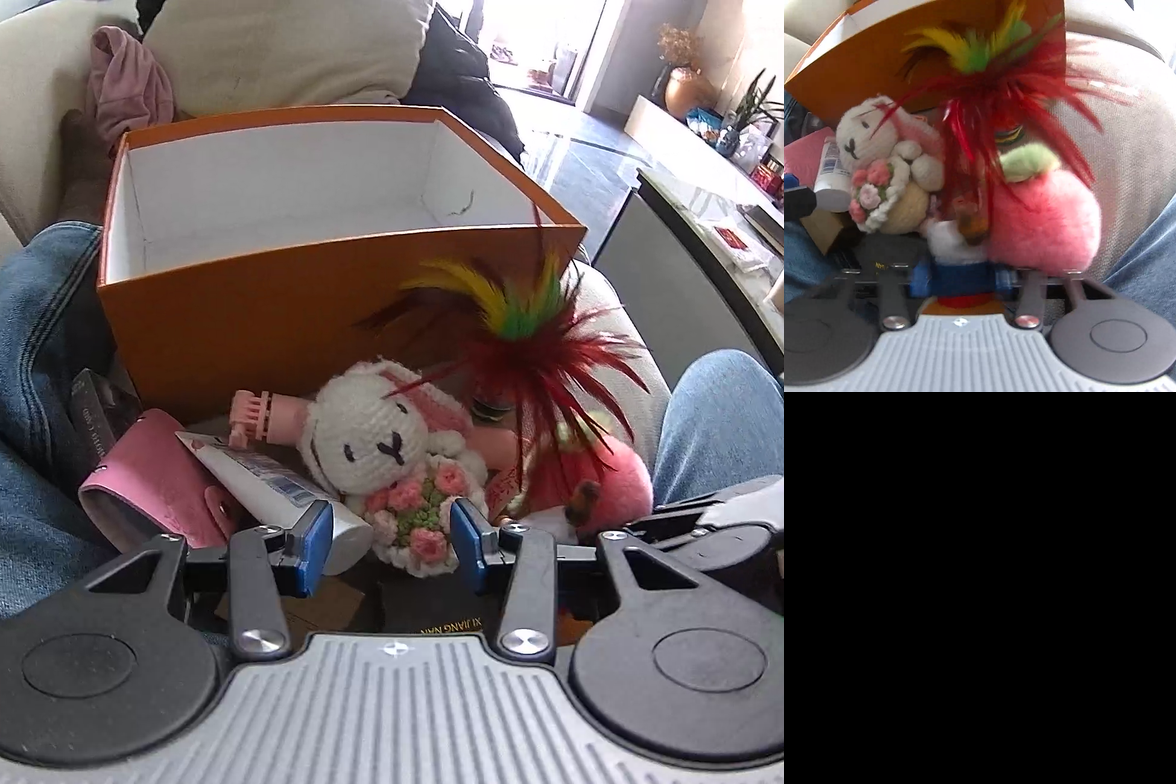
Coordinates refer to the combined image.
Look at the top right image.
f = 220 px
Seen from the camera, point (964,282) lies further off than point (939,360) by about 6cm.
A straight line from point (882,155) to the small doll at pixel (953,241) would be 7cm long.
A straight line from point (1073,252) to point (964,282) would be 5cm long.
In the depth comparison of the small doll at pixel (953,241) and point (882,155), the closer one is the small doll at pixel (953,241).
